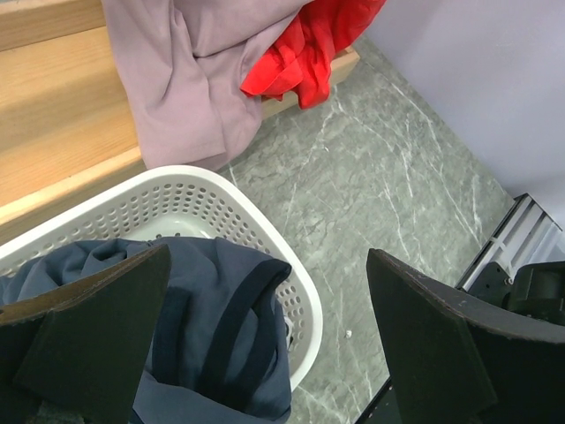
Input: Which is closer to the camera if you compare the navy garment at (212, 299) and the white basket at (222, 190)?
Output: The navy garment
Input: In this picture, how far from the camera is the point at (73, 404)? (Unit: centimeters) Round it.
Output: 8 centimeters
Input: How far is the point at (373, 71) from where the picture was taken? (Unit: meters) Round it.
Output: 0.63 meters
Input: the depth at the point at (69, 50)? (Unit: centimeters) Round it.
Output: 44 centimeters
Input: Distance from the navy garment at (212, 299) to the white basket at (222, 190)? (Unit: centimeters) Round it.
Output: 13 centimeters
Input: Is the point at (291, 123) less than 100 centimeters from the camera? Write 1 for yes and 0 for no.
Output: 1
